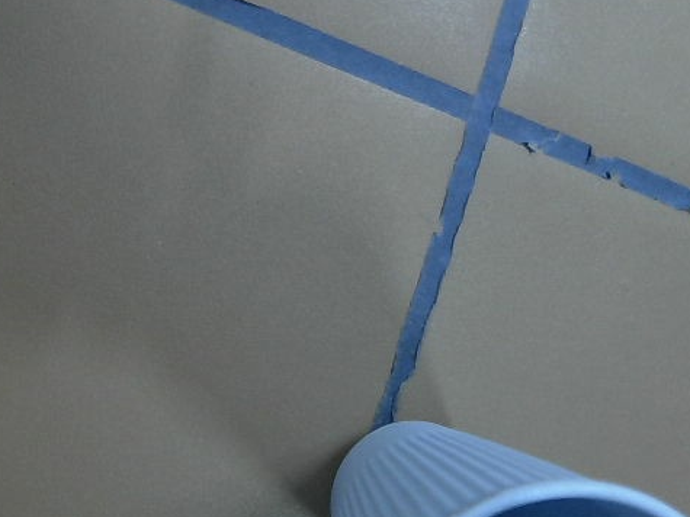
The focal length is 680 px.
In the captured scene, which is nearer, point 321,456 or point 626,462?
point 321,456

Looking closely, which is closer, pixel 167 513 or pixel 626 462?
pixel 167 513

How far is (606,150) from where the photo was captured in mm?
267

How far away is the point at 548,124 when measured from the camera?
0.26 meters

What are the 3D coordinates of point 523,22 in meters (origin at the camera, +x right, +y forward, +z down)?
(0.066, 0.255, -0.087)

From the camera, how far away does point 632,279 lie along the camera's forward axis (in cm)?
27.2

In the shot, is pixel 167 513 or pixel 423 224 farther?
pixel 423 224

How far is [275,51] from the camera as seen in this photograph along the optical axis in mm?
228

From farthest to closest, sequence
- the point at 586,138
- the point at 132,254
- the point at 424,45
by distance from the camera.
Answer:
the point at 586,138 → the point at 424,45 → the point at 132,254

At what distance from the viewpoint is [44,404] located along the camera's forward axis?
0.680 ft

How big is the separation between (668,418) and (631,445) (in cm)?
2.0

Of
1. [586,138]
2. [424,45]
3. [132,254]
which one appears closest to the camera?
[132,254]

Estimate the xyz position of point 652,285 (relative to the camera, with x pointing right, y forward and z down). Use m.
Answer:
(0.122, 0.275, 0.011)

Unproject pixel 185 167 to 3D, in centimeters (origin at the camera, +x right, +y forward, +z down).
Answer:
(-5.2, 22.0, -3.0)

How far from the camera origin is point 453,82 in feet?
0.81

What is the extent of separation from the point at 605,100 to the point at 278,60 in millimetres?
128

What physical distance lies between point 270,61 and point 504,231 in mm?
105

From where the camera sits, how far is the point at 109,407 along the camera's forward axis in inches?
8.40

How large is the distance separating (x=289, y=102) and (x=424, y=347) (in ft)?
0.33

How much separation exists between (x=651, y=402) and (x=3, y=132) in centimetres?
25.7

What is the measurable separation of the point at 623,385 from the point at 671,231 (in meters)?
0.06

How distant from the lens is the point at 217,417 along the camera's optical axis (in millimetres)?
224

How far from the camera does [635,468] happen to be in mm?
274
